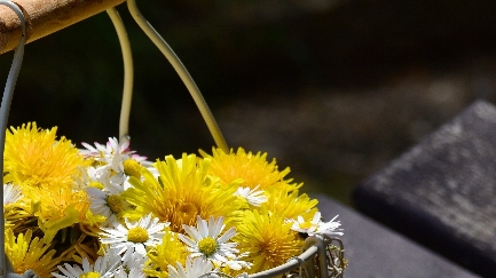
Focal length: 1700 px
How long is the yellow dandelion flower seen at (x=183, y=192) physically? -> about 3.6 centimetres
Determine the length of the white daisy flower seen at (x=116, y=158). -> about 2.8 centimetres
